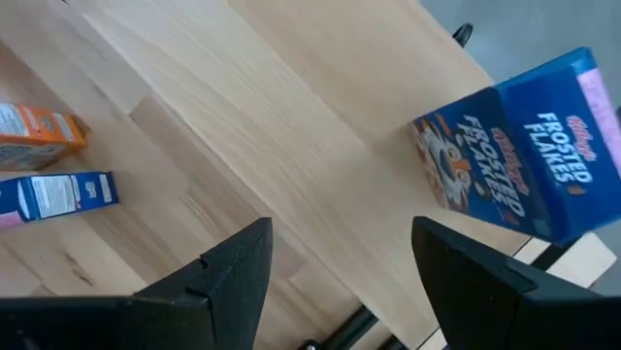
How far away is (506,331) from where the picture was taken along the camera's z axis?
0.061m

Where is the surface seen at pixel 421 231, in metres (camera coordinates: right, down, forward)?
(0.032, 0.017, 0.097)

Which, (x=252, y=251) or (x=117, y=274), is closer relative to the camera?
(x=252, y=251)

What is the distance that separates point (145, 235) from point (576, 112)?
1.415ft

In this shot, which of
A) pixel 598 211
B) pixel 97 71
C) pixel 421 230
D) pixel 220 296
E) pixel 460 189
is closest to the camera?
pixel 220 296

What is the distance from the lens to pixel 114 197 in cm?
38.5

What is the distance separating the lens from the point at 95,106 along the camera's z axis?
39.0 centimetres

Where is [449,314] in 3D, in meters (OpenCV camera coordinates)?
(0.035, 0.036, 0.081)

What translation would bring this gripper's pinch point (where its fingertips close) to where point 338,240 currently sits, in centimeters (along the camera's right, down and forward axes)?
(0.7, 3.3, 14.1)

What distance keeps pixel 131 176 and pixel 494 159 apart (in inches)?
15.74

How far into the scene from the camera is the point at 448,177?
207 mm

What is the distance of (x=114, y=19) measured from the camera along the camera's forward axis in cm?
24.3

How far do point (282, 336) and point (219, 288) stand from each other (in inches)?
15.13

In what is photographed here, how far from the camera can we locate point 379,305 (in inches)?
9.90

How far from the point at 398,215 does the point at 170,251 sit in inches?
11.67

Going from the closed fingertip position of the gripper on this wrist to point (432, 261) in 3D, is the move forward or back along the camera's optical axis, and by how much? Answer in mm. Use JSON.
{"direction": "back", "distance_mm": 20}

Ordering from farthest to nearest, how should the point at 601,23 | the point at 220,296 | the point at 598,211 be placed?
1. the point at 601,23
2. the point at 598,211
3. the point at 220,296

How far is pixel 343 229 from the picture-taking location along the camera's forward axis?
25.0 cm

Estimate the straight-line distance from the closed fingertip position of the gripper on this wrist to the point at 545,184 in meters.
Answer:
0.085

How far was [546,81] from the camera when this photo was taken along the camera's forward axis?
0.124 metres

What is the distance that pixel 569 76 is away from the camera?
0.405ft

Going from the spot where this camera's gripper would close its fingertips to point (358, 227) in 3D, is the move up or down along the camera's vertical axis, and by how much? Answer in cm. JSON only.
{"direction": "down", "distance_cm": 2.3}

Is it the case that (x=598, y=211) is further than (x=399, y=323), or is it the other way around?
(x=399, y=323)

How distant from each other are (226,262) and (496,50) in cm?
145.3

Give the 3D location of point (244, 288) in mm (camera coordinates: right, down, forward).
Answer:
(-18, 28, 78)

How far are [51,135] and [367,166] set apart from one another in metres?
0.341
